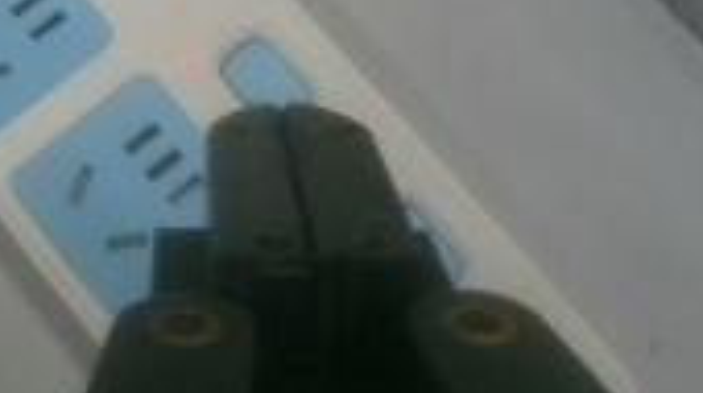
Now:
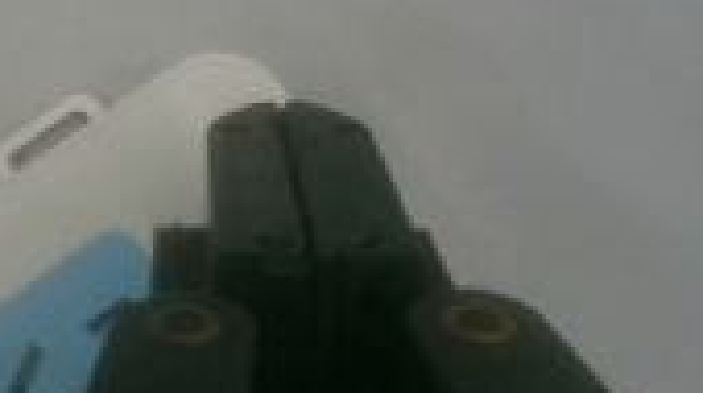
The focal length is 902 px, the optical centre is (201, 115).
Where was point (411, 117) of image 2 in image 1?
out of view
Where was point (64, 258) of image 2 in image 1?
out of view
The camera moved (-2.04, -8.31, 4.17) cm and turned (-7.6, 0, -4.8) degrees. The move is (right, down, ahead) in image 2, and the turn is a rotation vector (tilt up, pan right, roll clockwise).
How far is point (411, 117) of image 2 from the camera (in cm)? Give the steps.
Match in image 1: out of view, so can't triangulate
Estimated depth ≈ 16.4 cm
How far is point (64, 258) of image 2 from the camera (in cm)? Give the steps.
Match in image 1: out of view, so can't triangulate
Estimated depth ≈ 13.2 cm
